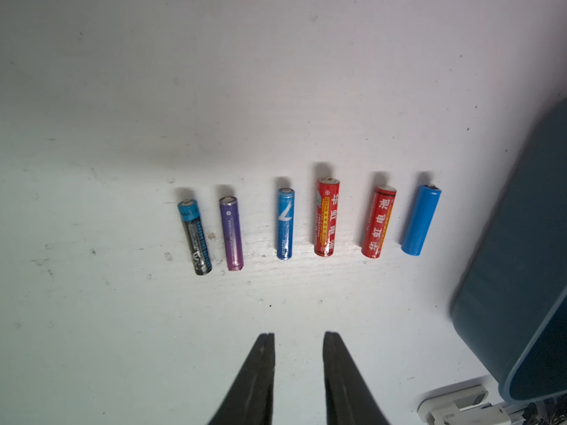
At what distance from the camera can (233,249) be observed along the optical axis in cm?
14.4

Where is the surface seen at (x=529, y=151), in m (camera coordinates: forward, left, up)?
(0.165, -0.187, 0.044)

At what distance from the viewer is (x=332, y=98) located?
130mm

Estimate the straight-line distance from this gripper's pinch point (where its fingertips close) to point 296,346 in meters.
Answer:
0.118

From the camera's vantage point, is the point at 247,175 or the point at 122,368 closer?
the point at 247,175

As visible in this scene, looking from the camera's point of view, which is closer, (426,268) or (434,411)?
(426,268)

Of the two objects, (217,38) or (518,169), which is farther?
(518,169)

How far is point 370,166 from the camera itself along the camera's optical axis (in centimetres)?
15.0

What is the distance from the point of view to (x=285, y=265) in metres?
0.167

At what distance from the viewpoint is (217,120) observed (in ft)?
0.410

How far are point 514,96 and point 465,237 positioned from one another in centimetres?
10.4

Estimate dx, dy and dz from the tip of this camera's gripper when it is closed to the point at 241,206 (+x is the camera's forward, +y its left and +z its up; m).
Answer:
(0.049, 0.032, 0.053)

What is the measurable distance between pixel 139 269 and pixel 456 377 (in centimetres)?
36.4

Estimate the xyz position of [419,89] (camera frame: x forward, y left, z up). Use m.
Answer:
(0.137, -0.082, 0.069)

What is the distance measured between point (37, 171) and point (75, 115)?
3.2cm

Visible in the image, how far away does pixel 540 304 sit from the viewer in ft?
0.483

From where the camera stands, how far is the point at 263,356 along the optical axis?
80 millimetres

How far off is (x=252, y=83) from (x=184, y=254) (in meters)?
0.099

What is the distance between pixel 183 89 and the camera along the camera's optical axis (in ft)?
0.386

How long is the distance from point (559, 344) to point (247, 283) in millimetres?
326

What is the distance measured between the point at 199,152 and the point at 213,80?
0.110 ft

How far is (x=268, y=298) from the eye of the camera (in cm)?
17.5

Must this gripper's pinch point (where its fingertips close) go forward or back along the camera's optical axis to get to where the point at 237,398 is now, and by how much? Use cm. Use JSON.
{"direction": "back", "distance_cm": 3.1}

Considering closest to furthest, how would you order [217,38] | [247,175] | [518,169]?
[217,38] < [247,175] < [518,169]

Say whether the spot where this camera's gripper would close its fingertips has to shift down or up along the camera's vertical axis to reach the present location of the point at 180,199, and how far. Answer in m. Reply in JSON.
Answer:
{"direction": "up", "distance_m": 0.056}

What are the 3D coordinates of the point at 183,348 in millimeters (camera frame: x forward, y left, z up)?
(177, 70, -91)

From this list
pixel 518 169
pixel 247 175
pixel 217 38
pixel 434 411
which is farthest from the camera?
pixel 434 411
